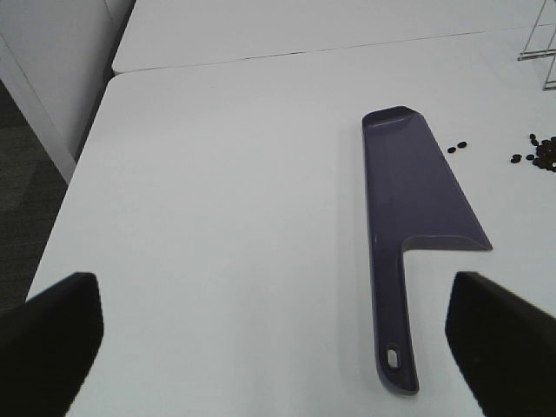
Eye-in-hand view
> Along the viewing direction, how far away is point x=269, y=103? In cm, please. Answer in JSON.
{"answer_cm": 59.6}
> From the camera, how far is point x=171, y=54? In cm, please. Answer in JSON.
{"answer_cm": 69.9}
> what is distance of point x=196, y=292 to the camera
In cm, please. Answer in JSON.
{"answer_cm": 41.9}
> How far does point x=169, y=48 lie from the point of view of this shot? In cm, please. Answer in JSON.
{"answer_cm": 71.1}
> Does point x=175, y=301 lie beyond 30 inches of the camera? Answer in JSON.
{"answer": false}
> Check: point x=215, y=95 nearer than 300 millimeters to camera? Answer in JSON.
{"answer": false}
